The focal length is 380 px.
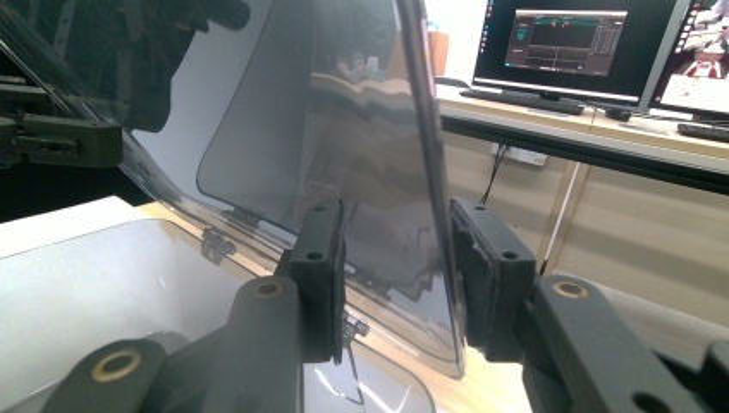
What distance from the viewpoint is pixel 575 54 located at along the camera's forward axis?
134.6cm

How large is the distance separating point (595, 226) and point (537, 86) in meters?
0.597

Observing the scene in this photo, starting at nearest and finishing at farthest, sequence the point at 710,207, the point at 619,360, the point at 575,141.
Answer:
1. the point at 619,360
2. the point at 575,141
3. the point at 710,207

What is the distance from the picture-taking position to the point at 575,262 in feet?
4.112

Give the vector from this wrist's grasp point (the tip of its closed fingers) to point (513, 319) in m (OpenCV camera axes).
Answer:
(0.023, 0.018, -0.032)

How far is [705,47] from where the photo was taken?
1.136 metres

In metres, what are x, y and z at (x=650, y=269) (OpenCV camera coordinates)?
(0.879, 0.195, 1.134)

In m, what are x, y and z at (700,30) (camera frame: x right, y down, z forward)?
(1.026, -0.535, 1.134)

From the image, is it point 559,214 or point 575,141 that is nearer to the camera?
point 575,141

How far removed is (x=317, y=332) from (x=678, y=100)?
1.573 meters

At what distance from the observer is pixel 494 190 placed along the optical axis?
1295 mm

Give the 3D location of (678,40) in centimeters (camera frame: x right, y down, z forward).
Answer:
(99.0, -52.0, 116.8)

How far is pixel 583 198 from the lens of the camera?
1177 mm

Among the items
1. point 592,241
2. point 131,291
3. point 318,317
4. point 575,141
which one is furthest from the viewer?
point 592,241

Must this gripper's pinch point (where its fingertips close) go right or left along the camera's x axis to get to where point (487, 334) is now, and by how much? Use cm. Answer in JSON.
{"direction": "right", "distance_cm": 1.9}

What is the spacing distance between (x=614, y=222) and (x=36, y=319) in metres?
1.344

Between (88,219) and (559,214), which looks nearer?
(88,219)

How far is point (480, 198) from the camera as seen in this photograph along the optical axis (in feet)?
4.352

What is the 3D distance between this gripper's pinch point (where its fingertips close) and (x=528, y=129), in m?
0.886

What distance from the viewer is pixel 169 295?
28.6cm

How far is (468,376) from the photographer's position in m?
0.309

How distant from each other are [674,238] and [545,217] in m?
0.344

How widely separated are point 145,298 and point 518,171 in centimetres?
118.4

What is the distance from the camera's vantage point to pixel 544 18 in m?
1.368

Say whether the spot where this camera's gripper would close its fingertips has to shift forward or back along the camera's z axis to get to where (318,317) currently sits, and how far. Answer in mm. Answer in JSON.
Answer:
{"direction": "back", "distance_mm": 32}

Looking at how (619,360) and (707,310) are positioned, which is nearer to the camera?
(619,360)

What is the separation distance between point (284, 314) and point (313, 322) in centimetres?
1.7
